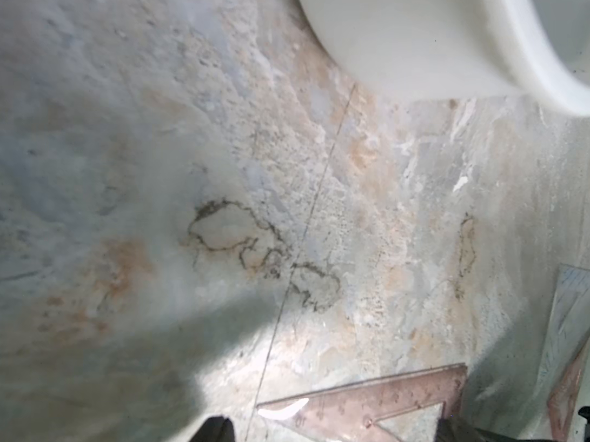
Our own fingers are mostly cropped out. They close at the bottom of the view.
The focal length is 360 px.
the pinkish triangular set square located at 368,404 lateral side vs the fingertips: right
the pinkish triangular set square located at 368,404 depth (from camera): 14.7 cm
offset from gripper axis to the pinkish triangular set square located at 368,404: 1.3 cm to the right, then 3.7 cm down
